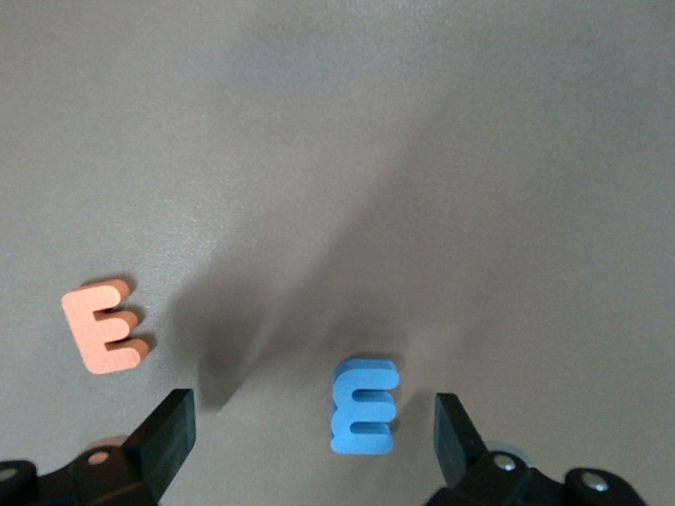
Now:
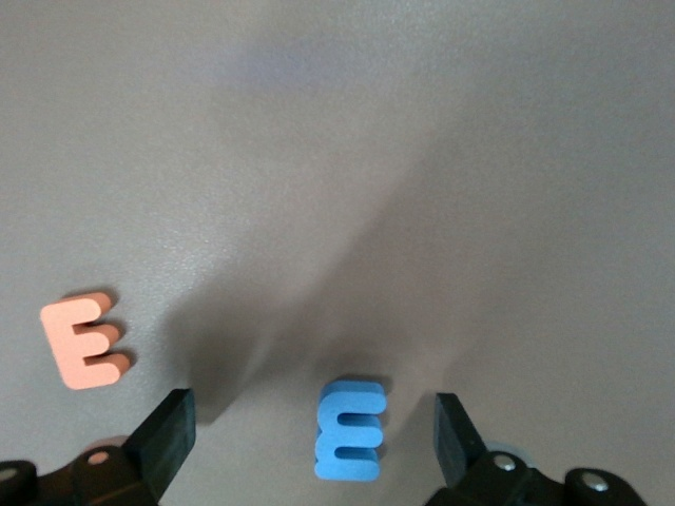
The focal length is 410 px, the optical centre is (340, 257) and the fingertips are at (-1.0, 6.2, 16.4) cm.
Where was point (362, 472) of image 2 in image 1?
[376, 446]
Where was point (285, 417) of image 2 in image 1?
[301, 396]
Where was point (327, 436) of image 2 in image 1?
[342, 413]
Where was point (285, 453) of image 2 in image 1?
[301, 430]
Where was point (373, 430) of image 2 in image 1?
[387, 405]
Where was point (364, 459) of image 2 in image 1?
[378, 433]
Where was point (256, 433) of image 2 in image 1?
[273, 412]
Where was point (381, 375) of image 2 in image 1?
[393, 352]
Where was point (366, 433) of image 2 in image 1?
[379, 409]
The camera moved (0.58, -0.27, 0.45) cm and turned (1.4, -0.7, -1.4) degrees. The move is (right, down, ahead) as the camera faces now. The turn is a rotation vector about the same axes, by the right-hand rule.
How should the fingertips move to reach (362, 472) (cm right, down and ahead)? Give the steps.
Match in image 1: (376, 446)
Lens distortion: small
Without the rotation = (376, 446) rotated by (-1.4, 0.7, 1.4) degrees = (377, 459)
Shift in x = 377 - 362 = 15 px
Pixels from centre = 377 - 340 = 37 px
Depth = (focal length * move right - pixels from centre * move ahead) / shift = (410 * 0.58 - 37 * 0.45) / 15 = (237.8 - 16.65) / 15 = 221.15 / 15 = 14.7 cm
Right of the camera = (x - centre x) * depth / focal length = (362 - 340) * 14.7 / 410 = 0.8 cm
Down from the camera = (y - centre y) * depth / focal length = (472 - 257) * 14.7 / 410 = 7.7 cm
Offset = (right, down, depth) - fingertips = (0.8, 7.7, 14.7) - (-1.0, 6.2, 16.4) = (1.8, 1.5, -1.7) cm
Would closing now pinch that exact spot? maybe
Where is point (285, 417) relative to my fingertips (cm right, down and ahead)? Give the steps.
Match in image 1: (301, 396)
Lens distortion: small
Without the rotation = (301, 396) rotated by (-1.4, 0.7, 1.4) degrees = (302, 406)
Shift in x = 302 - 285 = 17 px
Pixels from centre = 302 - 340 = -38 px
Depth = (focal length * move right - pixels from centre * move ahead) / shift = (410 * 0.58 - (-38) * 0.45) / 17 = (237.8 - (-17.1)) / 17 = 254.9 / 17 = 15.0 cm
Right of the camera = (x - centre x) * depth / focal length = (285 - 340) * 15.0 / 410 = -2.0 cm
Down from the camera = (y - centre y) * depth / focal length = (417 - 257) * 15.0 / 410 = 5.9 cm
Offset = (right, down, depth) - fingertips = (-2.0, 5.9, 15.0) - (-1.0, 6.2, 16.4) = (-1.0, -0.3, -1.4) cm
Would closing now pinch that exact spot? yes
